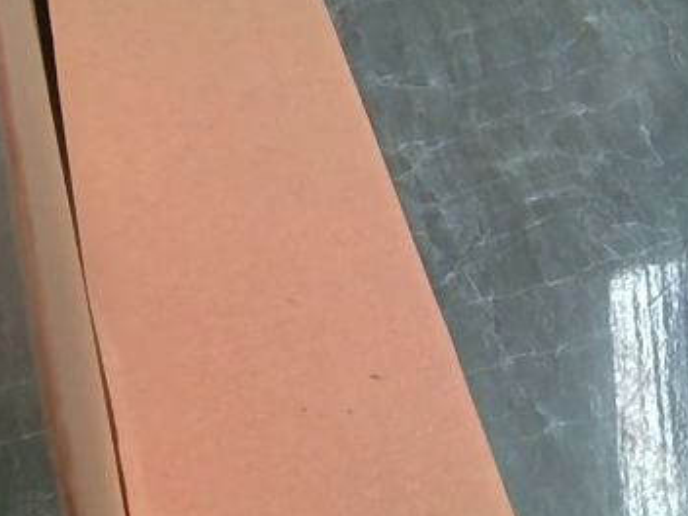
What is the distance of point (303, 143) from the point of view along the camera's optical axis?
0.096 metres

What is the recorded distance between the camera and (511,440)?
0.202 m

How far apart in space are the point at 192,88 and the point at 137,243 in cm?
2.4

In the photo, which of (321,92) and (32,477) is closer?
(321,92)

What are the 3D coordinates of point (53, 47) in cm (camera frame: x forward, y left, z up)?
(10.0, 3.7, 2.7)

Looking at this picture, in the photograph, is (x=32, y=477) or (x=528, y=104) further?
(x=528, y=104)

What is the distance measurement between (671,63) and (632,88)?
0.017 metres

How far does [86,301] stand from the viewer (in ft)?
0.265

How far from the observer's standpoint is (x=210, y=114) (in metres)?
0.096

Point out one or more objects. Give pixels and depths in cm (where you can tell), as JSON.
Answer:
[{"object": "paper box", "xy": [260, 315], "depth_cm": 8.1}, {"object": "side panel", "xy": [49, 356]}]

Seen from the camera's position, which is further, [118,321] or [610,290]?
[610,290]

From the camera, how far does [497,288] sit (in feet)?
0.719

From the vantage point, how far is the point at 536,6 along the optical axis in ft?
0.855

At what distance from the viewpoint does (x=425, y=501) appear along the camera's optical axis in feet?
0.237

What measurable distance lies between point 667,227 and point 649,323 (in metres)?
0.032

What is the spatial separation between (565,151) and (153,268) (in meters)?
0.182

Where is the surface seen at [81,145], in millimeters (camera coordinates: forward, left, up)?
(91, 31, 13)

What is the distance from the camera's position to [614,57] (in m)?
0.255
